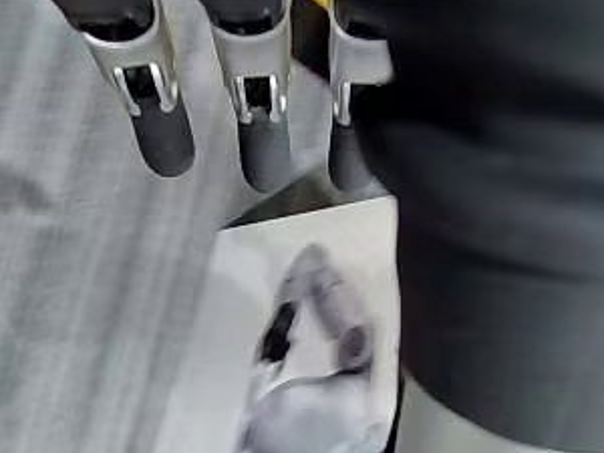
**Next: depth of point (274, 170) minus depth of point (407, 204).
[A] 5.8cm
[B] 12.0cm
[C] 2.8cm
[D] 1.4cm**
[B]

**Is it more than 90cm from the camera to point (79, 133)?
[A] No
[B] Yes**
[A]

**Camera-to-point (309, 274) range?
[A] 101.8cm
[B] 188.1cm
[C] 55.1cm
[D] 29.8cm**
[C]

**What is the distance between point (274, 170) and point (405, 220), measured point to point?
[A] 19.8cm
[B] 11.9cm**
[B]

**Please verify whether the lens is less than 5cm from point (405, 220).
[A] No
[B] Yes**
[A]

